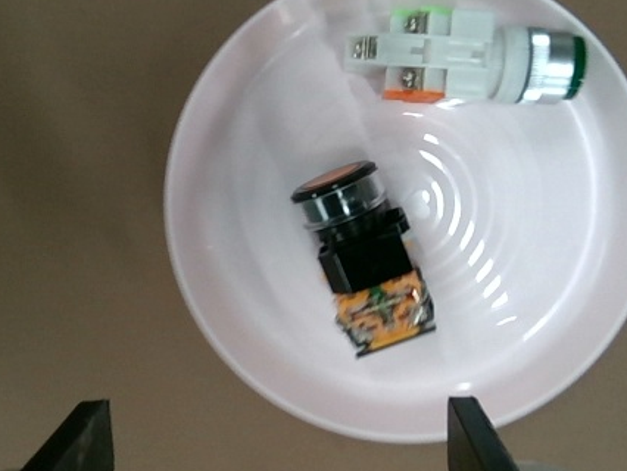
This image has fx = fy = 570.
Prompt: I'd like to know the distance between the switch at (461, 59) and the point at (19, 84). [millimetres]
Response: roughly 179 millimetres

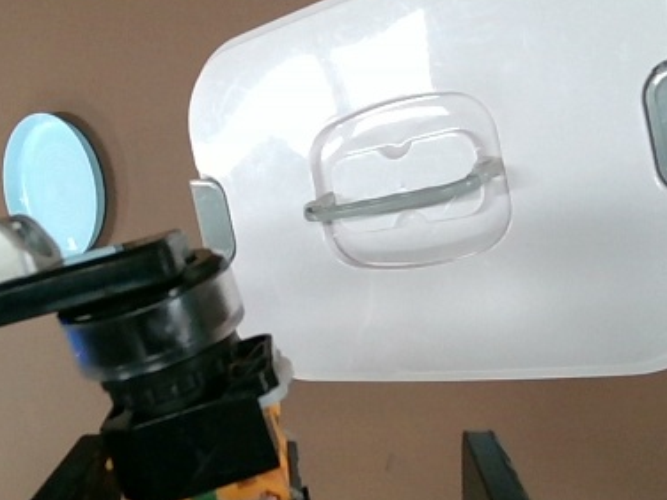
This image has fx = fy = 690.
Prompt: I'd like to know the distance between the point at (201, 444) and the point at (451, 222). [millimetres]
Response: roughly 278 millimetres

